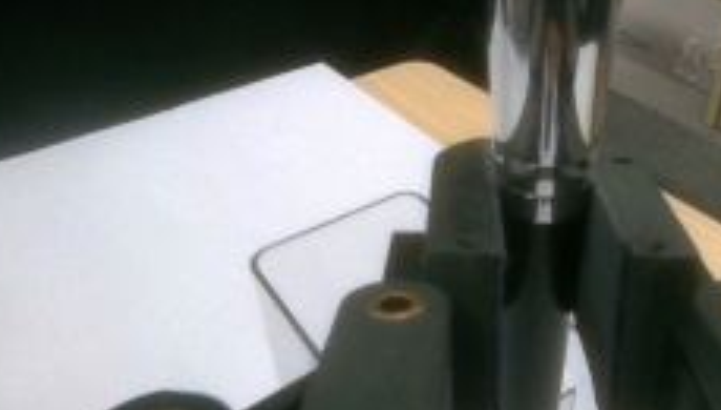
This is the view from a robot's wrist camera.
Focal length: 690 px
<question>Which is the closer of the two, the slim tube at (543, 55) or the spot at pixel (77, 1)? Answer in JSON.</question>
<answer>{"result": "slim tube at (543, 55)"}</answer>
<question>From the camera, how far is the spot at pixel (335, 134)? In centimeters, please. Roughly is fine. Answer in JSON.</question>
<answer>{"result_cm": 47}</answer>
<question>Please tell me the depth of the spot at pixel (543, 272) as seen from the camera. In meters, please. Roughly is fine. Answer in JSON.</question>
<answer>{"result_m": 0.09}</answer>
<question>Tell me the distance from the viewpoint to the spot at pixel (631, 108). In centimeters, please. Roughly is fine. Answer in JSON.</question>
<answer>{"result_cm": 183}</answer>
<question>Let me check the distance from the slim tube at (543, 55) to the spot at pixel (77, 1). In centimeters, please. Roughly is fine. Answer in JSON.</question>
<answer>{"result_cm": 47}</answer>
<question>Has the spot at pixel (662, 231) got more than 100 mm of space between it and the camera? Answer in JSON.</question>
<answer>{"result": false}</answer>
